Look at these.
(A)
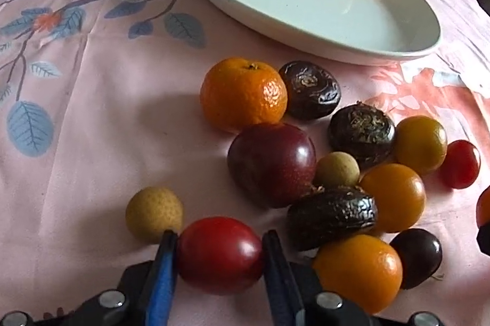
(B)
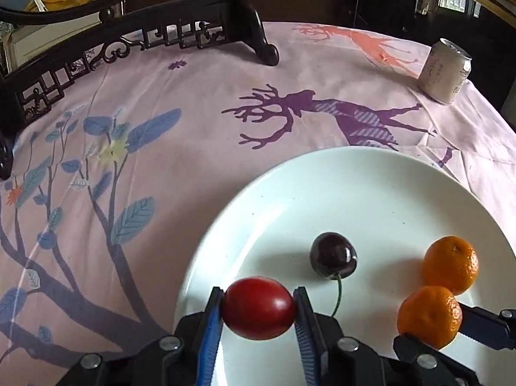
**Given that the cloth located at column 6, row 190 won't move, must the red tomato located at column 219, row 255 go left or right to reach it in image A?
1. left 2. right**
1

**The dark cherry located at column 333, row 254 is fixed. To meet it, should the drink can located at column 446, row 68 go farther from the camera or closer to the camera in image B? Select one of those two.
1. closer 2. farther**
1

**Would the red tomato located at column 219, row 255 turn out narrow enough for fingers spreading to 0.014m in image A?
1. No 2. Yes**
1

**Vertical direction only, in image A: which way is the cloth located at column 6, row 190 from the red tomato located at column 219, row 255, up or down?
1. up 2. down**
1

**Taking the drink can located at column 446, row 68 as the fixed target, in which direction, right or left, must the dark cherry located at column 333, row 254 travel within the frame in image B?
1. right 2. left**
1

